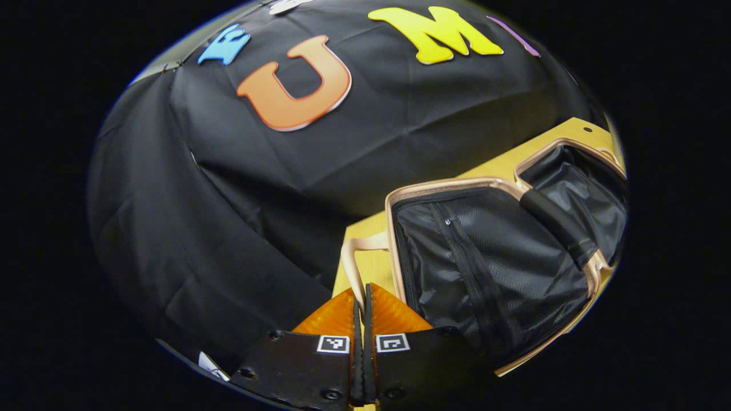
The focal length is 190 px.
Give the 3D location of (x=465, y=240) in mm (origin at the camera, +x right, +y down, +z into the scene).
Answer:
(130, 48, 206)

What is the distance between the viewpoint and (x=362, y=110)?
0.349 metres

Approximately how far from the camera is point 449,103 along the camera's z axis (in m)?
0.324

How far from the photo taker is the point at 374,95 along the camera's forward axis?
32.9 centimetres

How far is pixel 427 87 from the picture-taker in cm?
30.8

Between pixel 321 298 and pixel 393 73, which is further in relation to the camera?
pixel 321 298

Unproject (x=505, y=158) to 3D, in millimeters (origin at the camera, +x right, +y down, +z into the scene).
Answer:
(389, -155, 373)

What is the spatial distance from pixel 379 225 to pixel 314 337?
400 millimetres

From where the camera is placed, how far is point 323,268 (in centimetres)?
57.1

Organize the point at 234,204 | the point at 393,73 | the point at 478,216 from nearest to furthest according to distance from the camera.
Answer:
the point at 478,216 → the point at 393,73 → the point at 234,204

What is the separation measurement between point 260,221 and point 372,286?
449mm

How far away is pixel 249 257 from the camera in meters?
0.404

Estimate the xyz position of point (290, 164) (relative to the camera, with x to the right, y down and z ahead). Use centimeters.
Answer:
(-18.4, -12.2, 41.3)

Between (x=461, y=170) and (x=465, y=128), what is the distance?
12.8 centimetres

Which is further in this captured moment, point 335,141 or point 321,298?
point 321,298

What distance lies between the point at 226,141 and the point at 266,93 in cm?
18.4

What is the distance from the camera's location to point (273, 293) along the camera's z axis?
1.380 feet

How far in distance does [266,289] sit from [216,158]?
446 mm

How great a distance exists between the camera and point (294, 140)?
0.383 m

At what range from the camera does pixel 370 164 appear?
0.413 m

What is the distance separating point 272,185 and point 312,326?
44.4 cm

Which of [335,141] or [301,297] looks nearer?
[335,141]

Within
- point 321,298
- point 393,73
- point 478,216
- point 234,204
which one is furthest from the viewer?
point 321,298
